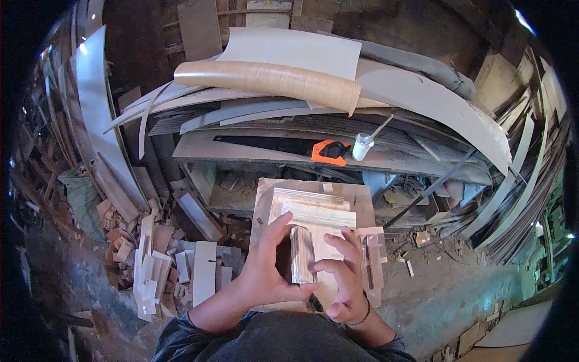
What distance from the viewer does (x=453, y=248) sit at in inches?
59.31

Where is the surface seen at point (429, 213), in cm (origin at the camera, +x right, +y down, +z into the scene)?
(100.5, 19.4, 109.7)

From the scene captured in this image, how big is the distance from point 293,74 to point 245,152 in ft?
1.210

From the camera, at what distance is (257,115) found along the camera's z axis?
503 mm

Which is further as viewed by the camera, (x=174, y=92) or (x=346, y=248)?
(x=174, y=92)

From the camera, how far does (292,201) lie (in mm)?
564

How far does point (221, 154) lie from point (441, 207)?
4.676ft

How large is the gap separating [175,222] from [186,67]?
1.312m

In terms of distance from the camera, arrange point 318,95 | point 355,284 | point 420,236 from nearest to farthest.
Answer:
point 355,284 → point 318,95 → point 420,236

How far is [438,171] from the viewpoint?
69.5cm

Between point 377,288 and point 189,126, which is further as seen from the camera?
point 189,126

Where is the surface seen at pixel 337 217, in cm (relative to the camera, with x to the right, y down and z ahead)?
(13.0, 9.1, 53.7)

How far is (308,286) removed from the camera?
22.3 cm

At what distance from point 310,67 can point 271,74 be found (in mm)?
203

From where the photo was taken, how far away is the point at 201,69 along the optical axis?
1.270 ft

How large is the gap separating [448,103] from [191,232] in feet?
5.850

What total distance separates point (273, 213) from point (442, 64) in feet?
3.601

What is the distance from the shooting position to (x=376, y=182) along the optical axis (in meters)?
0.917

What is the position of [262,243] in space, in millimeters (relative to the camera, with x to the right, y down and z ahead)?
(-40, 72, 228)

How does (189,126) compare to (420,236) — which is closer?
(189,126)

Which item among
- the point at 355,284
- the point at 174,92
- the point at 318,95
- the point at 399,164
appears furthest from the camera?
the point at 399,164

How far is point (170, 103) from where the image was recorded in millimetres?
449

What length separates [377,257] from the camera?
50.1 centimetres
